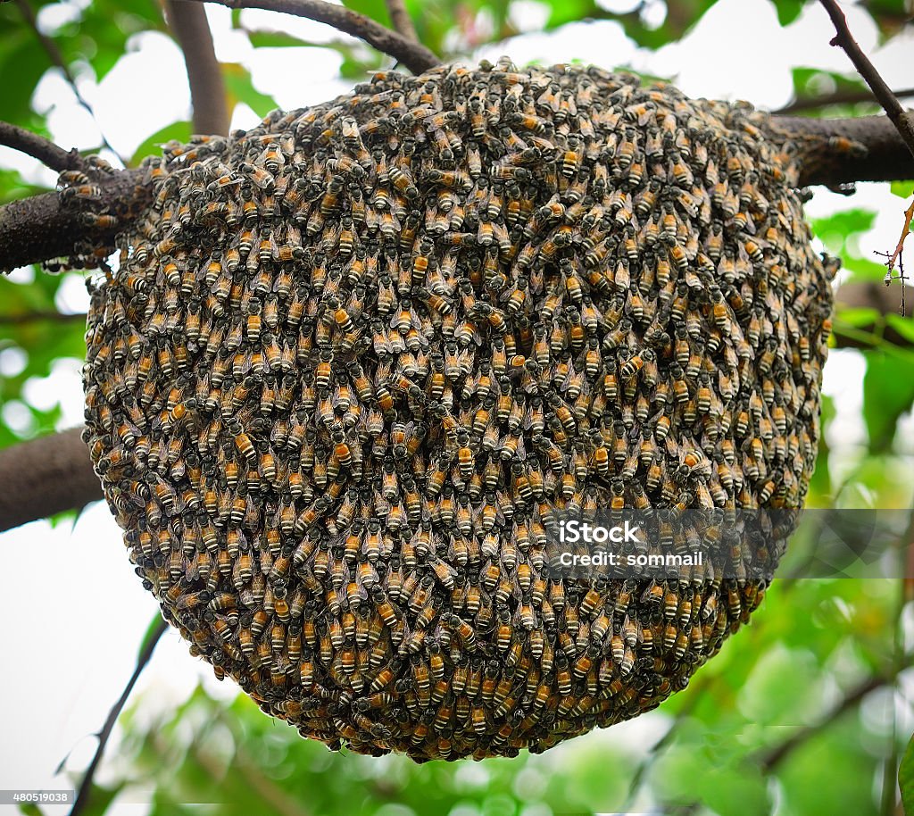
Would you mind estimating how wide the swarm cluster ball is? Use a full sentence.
The swarm cluster ball is roughly 7.1 inches across.

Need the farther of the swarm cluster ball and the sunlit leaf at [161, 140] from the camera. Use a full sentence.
Of the swarm cluster ball and the sunlit leaf at [161, 140], the one sitting further away is the sunlit leaf.

